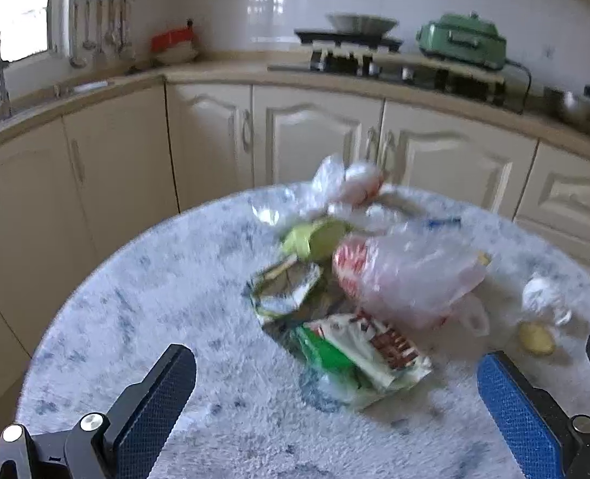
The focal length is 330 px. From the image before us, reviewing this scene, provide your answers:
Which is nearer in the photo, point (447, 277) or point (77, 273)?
point (447, 277)

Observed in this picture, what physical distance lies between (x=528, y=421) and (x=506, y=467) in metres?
0.161

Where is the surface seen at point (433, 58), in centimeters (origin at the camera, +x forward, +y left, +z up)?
(82.0, -38.3, 52.1)

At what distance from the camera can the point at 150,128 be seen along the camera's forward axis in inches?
39.64

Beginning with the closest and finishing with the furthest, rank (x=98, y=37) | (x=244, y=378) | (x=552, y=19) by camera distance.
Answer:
(x=244, y=378) → (x=552, y=19) → (x=98, y=37)

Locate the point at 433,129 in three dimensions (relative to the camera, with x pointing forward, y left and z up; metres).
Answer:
(0.791, -0.349, 0.283)

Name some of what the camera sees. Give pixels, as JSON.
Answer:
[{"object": "opened foil packet", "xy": [281, 291]}, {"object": "green crumpled wrapper", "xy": [315, 237]}]

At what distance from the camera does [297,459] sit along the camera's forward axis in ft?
0.618

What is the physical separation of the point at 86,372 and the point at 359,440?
0.726 feet

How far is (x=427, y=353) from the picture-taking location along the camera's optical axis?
24.9 cm

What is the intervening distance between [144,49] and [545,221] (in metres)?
1.758

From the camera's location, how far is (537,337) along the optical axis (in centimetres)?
23.3

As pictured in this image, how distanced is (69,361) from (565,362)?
43.3cm

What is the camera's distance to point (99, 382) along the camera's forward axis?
0.747ft

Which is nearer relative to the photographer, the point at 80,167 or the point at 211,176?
the point at 80,167

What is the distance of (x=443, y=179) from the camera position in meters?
0.844

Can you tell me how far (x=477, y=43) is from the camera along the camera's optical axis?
0.694 m

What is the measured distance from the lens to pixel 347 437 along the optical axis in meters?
0.199
